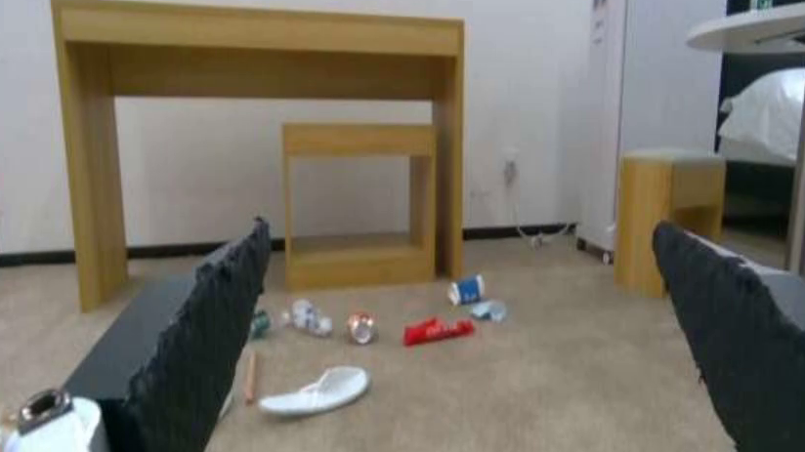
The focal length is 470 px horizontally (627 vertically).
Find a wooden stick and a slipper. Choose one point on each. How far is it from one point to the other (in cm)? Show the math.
Wooden stick: at (248, 400), depth: about 108.2 cm
Slipper: at (339, 386), depth: about 109.8 cm
Gap across the image: about 21.0 cm
Depth gap = 109.8 - 108.2 = 1.6 cm
Straight-line distance = sqrt(gap across the image^2 + depth gap^2) = sqrt(21.0^2 + 1.6^2) = 21.1 cm
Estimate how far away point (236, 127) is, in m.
2.187
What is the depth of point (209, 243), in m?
2.205
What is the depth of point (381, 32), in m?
1.691
